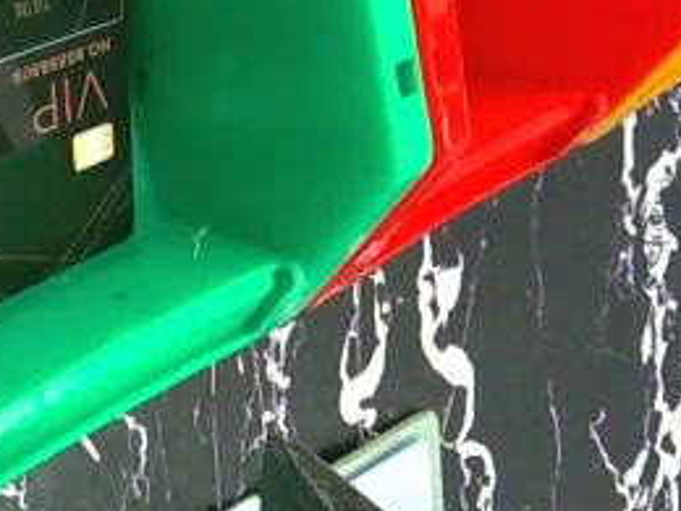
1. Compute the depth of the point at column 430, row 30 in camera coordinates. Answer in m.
It's 0.197 metres away.
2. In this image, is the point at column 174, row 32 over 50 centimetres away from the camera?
No
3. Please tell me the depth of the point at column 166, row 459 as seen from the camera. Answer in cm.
Its depth is about 26.2 centimetres.
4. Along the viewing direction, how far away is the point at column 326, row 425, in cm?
Roughly 30.7 centimetres from the viewpoint.
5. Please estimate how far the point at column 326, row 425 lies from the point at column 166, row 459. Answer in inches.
Roughly 2.4 inches.
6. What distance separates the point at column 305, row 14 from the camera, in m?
Close to 0.196 metres.
